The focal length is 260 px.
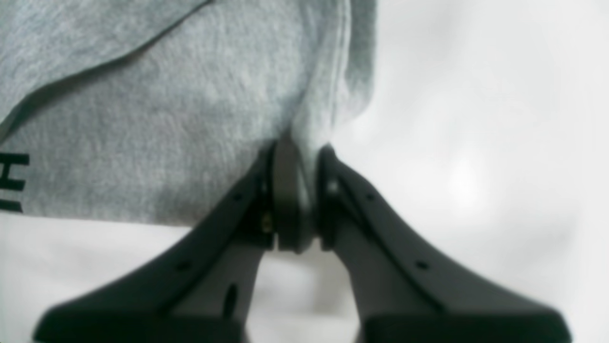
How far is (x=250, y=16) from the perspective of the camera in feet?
0.39

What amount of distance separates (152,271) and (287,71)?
0.09m

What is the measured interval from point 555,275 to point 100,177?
8.55 inches

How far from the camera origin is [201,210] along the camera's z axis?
11.9 cm

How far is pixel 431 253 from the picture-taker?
0.06 m

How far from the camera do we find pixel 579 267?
12.1 centimetres

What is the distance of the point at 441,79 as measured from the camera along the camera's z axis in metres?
0.12

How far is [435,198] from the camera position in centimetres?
12.3

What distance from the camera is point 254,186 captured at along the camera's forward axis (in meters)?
0.09

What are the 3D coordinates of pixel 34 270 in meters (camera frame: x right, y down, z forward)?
(-0.142, 0.052, 0.134)

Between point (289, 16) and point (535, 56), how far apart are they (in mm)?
115

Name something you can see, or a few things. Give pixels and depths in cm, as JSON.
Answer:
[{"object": "T-shirt", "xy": [166, 118], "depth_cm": 11.8}]

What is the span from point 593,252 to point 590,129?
0.06m

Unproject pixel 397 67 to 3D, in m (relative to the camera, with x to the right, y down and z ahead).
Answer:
(0.044, -0.049, 0.123)

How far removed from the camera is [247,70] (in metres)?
0.12
